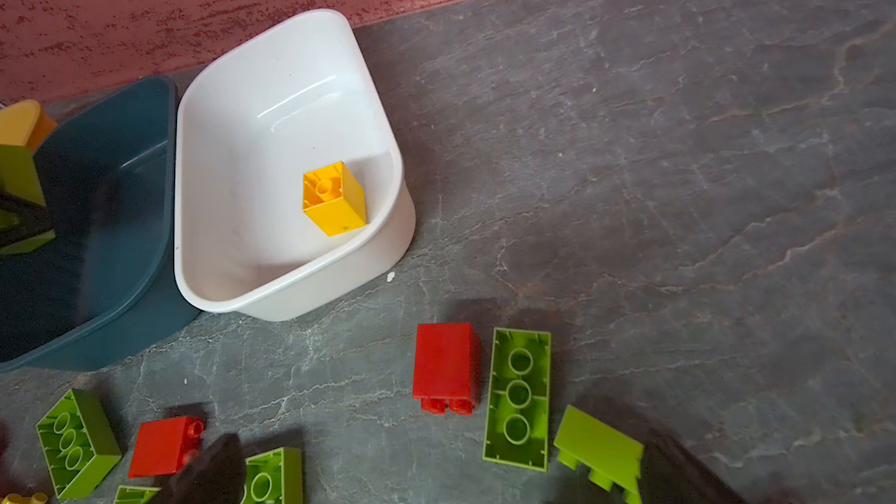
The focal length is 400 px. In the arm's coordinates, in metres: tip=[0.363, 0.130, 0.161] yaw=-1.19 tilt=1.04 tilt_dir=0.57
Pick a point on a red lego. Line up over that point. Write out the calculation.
Red lego: pixel (448, 350)
Where the gripper would land: (519, 475)
Offset right in the picture ≈ -0.028 m
Offset up in the picture ≈ 0.056 m
Picture right, in the arm's axes = (cos(yaw), sin(yaw)) = (cos(-1.19), sin(-1.19)) = (0.372, -0.928)
Picture up, in the arm's axes = (-sin(yaw), cos(yaw)) = (0.928, 0.372)
Move = offset right × picture right + offset up × picture up = -0.028 × (0.372, -0.928) + 0.056 × (0.928, 0.372) = (0.042, 0.047) m
Target = tip + move = (0.363, 0.130) + (0.042, 0.047) = (0.405, 0.177) m
Distance to move = √(0.042² + 0.047²) = 0.063 m
Lined up before moving (within 0.02 m)? 0.063 ≥ 0.02, so no
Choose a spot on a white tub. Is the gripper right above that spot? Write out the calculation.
White tub: pixel (281, 110)
Where the gripper would land: (519, 475)
Offset right in the picture ≈ -0.197 m
Offset up in the picture ≈ 0.298 m
Picture right, in the arm's axes = (cos(yaw), sin(yaw)) = (cos(-1.19), sin(-1.19)) = (0.372, -0.928)
Picture up, in the arm's axes = (-sin(yaw), cos(yaw)) = (0.928, 0.372)
Move = offset right × picture right + offset up × picture up = -0.197 × (0.372, -0.928) + 0.298 × (0.928, 0.372) = (0.203, 0.294) m
Target = tip + move = (0.363, 0.130) + (0.203, 0.294) = (0.566, 0.424) m
Distance to move = √(0.203² + 0.294²) = 0.357 m
Lined up (within 0.02 m)? 0.357 ≥ 0.02, so no
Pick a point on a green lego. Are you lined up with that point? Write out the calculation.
Green lego: pixel (520, 354)
Where the gripper would land: (519, 475)
Offset right in the picture ≈ 0.010 m
Offset up in the picture ≈ 0.054 m
Picture right, in the arm's axes = (cos(yaw), sin(yaw)) = (cos(-1.19), sin(-1.19)) = (0.372, -0.928)
Picture up, in the arm's axes = (-sin(yaw), cos(yaw)) = (0.928, 0.372)
Move = offset right × picture right + offset up × picture up = 0.010 × (0.372, -0.928) + 0.054 × (0.928, 0.372) = (0.054, 0.011) m
Target = tip + move = (0.363, 0.130) + (0.054, 0.011) = (0.417, 0.141) m
Distance to move = √(0.054² + 0.011²) = 0.055 m
Lined up (within 0.02 m)? 0.055 ≥ 0.02, so no
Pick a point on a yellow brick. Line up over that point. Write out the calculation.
Yellow brick: pixel (332, 190)
Where the gripper would land: (519, 475)
Offset right in the picture ≈ -0.106 m
Offset up in the picture ≈ 0.165 m
Picture right, in the arm's axes = (cos(yaw), sin(yaw)) = (cos(-1.19), sin(-1.19)) = (0.372, -0.928)
Picture up, in the arm's axes = (-sin(yaw), cos(yaw)) = (0.928, 0.372)
Move = offset right × picture right + offset up × picture up = -0.106 × (0.372, -0.928) + 0.165 × (0.928, 0.372) = (0.114, 0.160) m
Target = tip + move = (0.363, 0.130) + (0.114, 0.160) = (0.477, 0.290) m
Distance to move = √(0.114² + 0.160²) = 0.196 m
Lined up before moving (within 0.02 m)? 0.196 ≥ 0.02, so no
